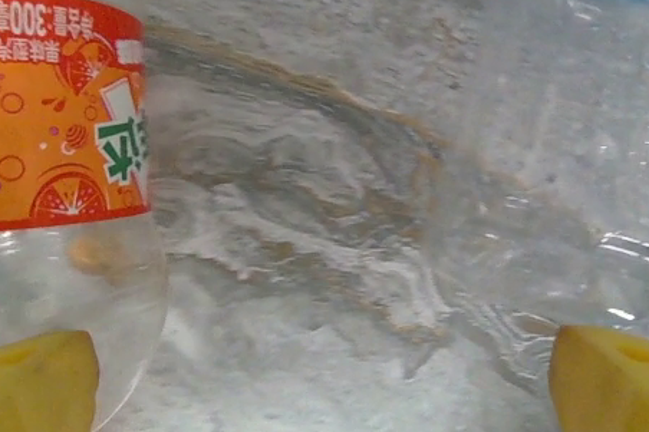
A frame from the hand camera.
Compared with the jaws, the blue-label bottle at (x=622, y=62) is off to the right.
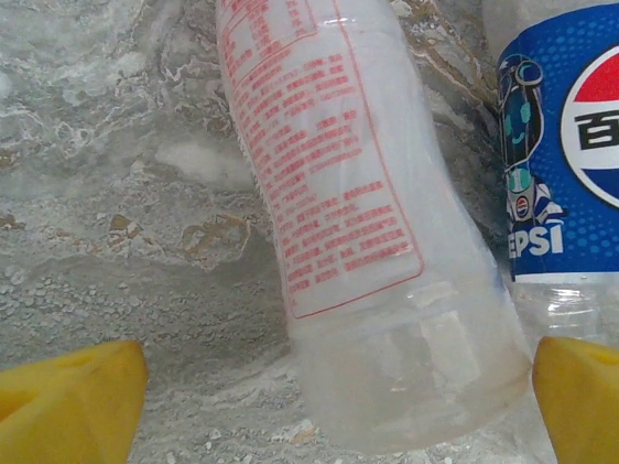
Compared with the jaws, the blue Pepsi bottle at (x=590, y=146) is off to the right.
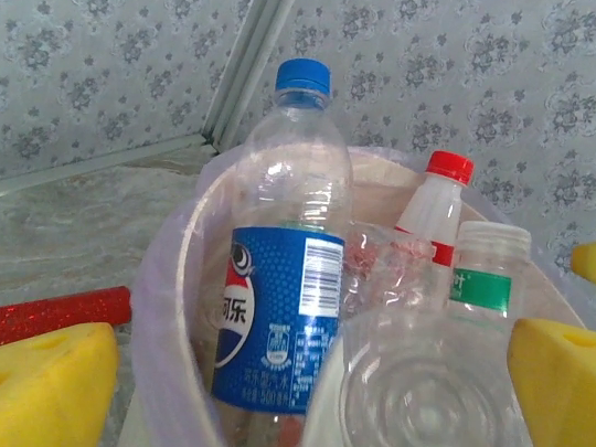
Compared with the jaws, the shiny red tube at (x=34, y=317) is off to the left.
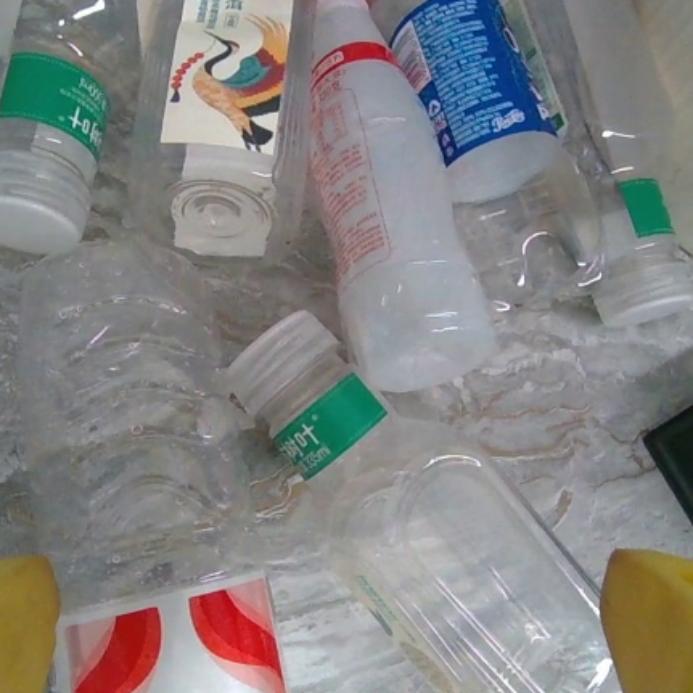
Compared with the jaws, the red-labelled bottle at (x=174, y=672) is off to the left.
